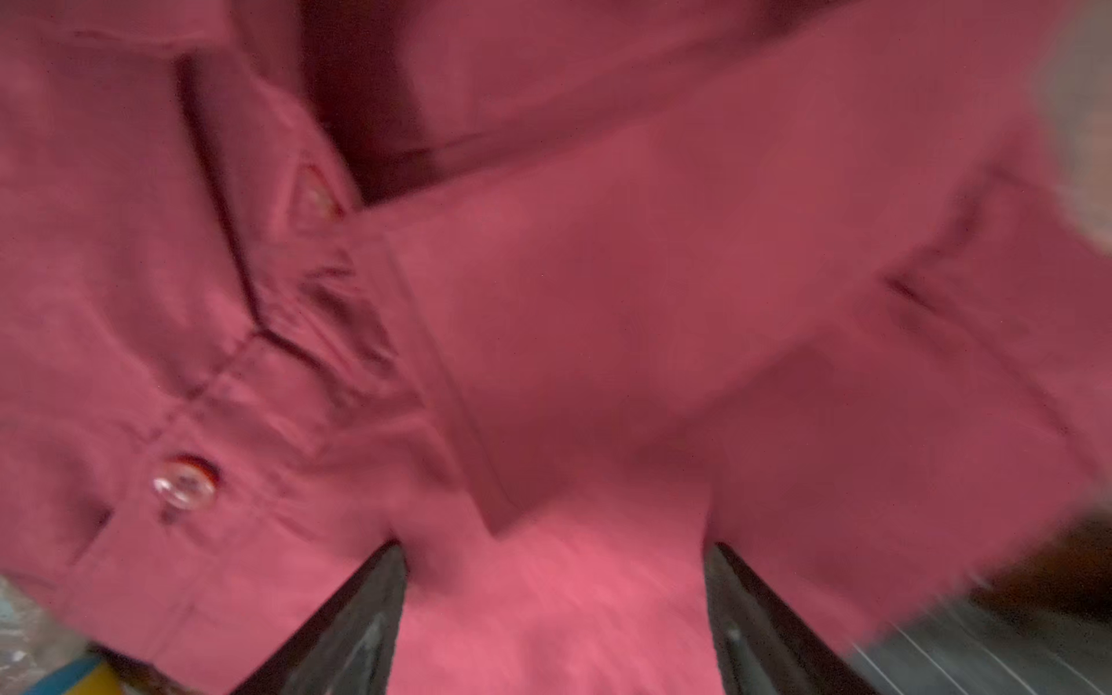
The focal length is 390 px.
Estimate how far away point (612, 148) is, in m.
0.061
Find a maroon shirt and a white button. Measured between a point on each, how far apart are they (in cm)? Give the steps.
Maroon shirt: at (812, 262), depth ≈ 7.2 cm
White button: at (187, 479), depth ≈ 8.7 cm
Offset across the image ≈ 13.7 cm
Depth offset = 8.7 - 7.2 = 1.5 cm
Distance = √(offset across the image² + depth offset²) = √(13.7² + 1.5²) = 13.8 cm
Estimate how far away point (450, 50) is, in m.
0.064
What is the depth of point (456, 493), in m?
0.089
